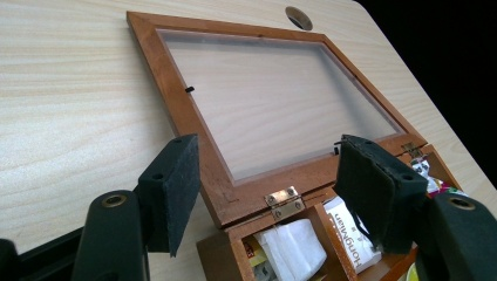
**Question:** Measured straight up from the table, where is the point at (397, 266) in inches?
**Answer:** about 1.9 inches

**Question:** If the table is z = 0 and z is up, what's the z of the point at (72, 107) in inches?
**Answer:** about 0.0 inches

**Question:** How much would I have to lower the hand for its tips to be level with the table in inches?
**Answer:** about 3.4 inches

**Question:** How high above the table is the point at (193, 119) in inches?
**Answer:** about 1.4 inches

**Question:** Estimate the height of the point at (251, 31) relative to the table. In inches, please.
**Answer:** about 0.6 inches

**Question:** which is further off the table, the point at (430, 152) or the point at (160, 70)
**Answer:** the point at (430, 152)

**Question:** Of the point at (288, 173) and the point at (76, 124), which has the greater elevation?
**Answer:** the point at (288, 173)

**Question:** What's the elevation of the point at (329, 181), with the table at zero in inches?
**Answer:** about 2.0 inches

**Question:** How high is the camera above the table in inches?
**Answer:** about 6.8 inches

